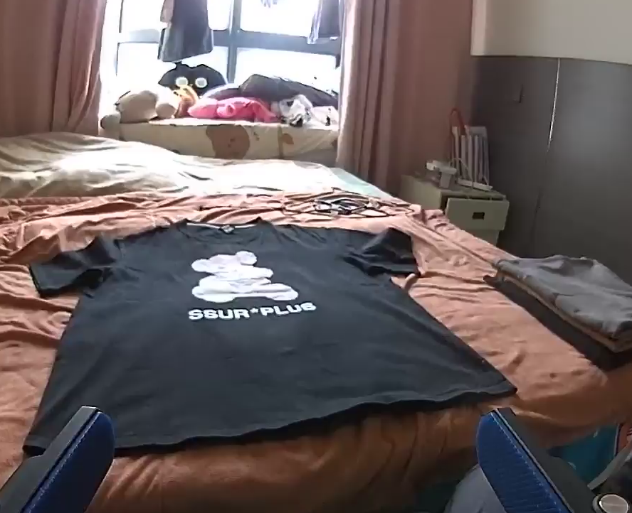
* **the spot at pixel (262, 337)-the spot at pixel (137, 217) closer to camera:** The spot at pixel (262, 337)
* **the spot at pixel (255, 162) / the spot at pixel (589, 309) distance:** 1.58 m
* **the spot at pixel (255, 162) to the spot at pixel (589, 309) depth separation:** 1.31 m
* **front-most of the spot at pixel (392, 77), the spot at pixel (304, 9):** The spot at pixel (392, 77)
